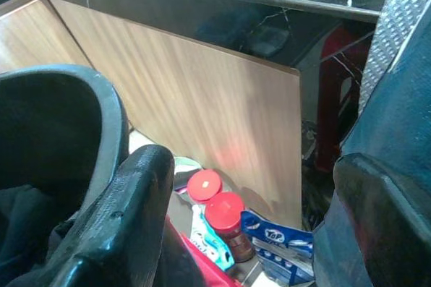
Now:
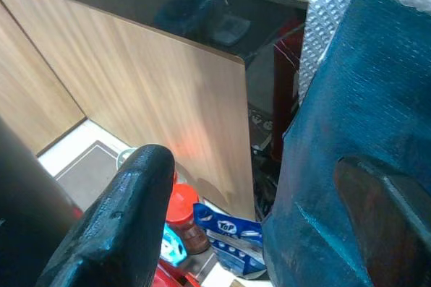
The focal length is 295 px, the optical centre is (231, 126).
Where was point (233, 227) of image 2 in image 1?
[281, 236]
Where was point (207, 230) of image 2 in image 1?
[253, 238]
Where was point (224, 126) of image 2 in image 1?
[274, 135]
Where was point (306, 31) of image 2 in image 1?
[373, 44]
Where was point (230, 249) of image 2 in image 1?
[276, 258]
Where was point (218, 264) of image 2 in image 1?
[262, 273]
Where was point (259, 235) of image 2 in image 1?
[308, 244]
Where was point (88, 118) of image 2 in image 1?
[135, 129]
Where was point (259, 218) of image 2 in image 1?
[306, 228]
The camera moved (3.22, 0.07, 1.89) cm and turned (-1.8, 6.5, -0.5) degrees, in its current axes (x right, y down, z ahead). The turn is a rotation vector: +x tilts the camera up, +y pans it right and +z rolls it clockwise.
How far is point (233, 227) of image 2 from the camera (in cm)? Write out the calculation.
In image 1: (281, 236)
Lens distortion: small
With the camera's turn undone = (281, 236) rotated by (1.8, -6.5, 0.5) degrees = (246, 225)
Disparity in x = 246 - 233 = 13 px
Pixels from centre = 246 - 231 = 15 px
Depth = (focal length * move right - pixels from centre * move ahead) / disparity = (295 * 3.22 - 15 * 1.89) / 13 = (949.9 - 28.35) / 13 = 921.55 / 13 = 70.9 cm
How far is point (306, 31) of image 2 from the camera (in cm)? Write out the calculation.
In image 1: (373, 44)
Lens distortion: small
With the camera's turn undone = (373, 44) rotated by (1.8, -6.5, 0.5) degrees = (336, 39)
Disparity in x = 336 - 306 = 30 px
Pixels from centre = 336 - 231 = 105 px
Depth = (focal length * move right - pixels from centre * move ahead) / disparity = (295 * 3.22 - 105 * 1.89) / 30 = (949.9 - 198.45) / 30 = 751.45 / 30 = 25.0 cm
